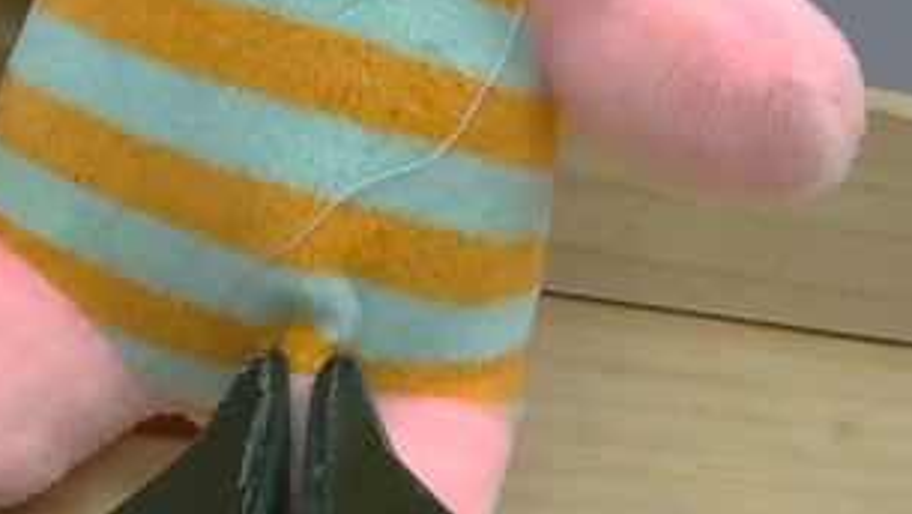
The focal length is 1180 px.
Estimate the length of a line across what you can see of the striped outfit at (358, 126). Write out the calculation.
True size ≈ 7.2 cm
Endpoints: (9, 66), (551, 159)
Size in the image = √((551 - 9)² + (159 - 66)²) = 550 px
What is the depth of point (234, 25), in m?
0.140
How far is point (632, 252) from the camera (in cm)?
23.2
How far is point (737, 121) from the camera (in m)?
0.131
